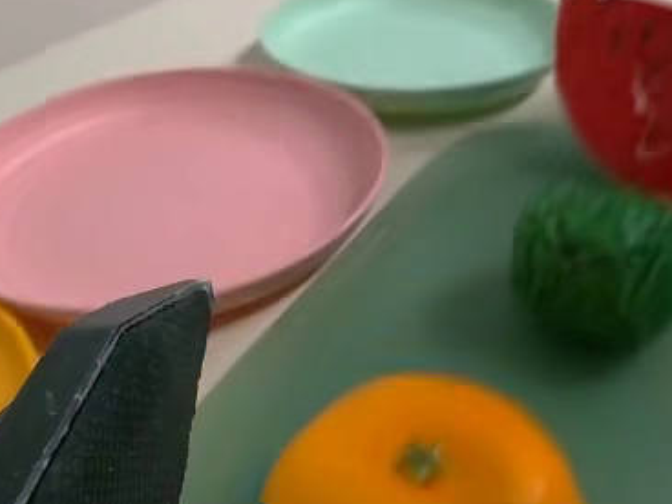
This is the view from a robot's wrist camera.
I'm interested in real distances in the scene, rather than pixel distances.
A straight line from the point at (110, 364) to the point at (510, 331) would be 0.20 m long.
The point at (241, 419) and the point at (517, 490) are 0.11 m apart.
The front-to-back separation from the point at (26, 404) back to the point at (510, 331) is 0.18 m.
